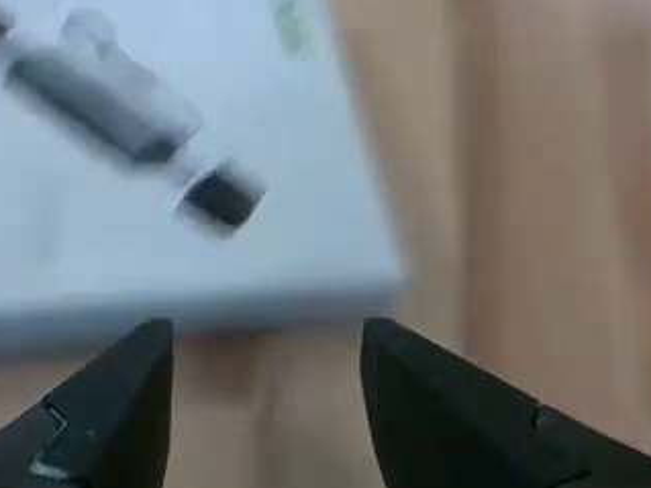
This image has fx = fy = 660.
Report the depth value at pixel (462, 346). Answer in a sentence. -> Judging by eye, pixel (462, 346) is 156 millimeters from the camera.
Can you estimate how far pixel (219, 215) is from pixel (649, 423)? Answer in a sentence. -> The real-world distance between pixel (649, 423) and pixel (219, 215) is approximately 111 millimeters.
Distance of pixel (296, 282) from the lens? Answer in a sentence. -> Along the camera's viewing axis, pixel (296, 282) is 129 millimeters out.
